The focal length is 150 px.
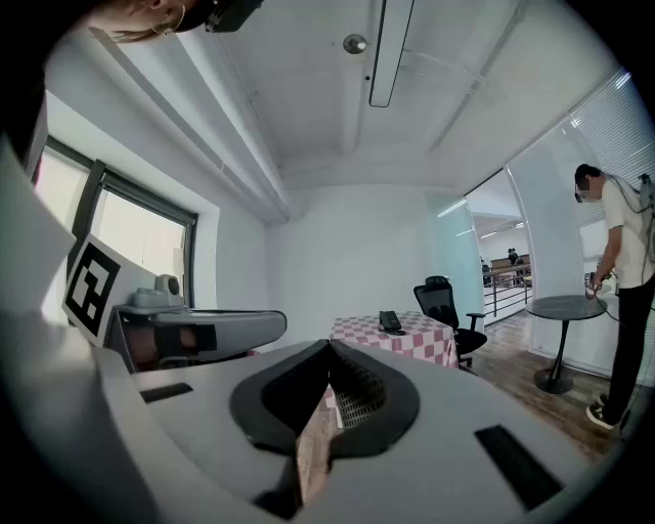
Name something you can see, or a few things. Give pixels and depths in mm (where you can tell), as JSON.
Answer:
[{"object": "checked table", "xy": [415, 341], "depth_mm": 810}, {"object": "black office chair", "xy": [442, 302], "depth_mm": 1540}, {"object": "small round table", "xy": [565, 304]}]

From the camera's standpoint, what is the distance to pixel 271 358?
0.074 meters

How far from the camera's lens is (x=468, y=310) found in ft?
5.980

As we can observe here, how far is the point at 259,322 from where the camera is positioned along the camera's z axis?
0.112m

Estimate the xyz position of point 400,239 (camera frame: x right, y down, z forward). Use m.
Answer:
(0.986, -0.314, 2.024)

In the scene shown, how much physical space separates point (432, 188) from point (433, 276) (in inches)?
58.49

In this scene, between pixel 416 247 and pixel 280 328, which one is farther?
pixel 416 247

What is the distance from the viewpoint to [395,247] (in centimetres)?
201.8

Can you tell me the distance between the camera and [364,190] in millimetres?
2123

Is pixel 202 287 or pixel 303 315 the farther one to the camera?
pixel 303 315

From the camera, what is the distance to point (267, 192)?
1.451 metres

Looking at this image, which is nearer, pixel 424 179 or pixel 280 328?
pixel 280 328

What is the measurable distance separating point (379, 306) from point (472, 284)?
155.8 centimetres

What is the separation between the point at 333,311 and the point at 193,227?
1.805m

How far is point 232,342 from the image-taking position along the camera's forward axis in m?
0.097

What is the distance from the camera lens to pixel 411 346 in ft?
2.654

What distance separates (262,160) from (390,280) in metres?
1.939

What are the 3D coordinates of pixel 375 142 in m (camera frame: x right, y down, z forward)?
(0.796, -2.104, 2.255)
